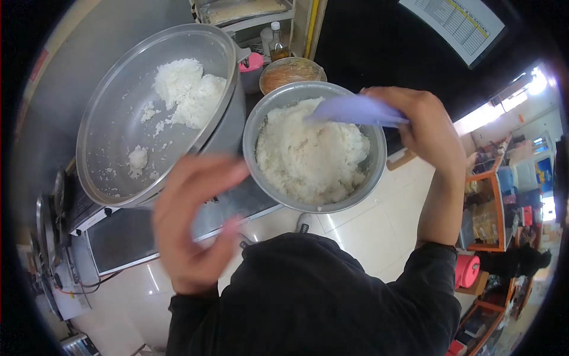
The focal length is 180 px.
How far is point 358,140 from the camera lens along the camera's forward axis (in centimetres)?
45.4

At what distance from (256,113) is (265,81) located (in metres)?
0.228

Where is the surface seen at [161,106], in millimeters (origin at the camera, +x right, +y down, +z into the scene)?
(-433, -251, 467)

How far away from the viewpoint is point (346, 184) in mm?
487

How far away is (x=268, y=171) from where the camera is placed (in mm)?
462

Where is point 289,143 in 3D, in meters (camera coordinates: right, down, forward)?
(0.000, -0.085, 0.411)

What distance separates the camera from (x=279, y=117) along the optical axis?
1.519 feet

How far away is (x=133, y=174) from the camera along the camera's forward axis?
400 millimetres

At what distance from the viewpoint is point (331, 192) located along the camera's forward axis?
470mm

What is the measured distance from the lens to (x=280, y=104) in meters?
0.510

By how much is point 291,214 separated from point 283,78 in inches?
50.42

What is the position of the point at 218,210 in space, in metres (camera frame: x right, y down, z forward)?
(-0.253, 0.106, 0.605)

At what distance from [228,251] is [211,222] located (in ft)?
1.751

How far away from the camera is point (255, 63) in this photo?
1.843 ft

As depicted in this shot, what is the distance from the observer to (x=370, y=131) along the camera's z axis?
46.2 cm

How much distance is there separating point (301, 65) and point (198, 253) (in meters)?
0.675

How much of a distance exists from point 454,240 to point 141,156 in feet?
2.528
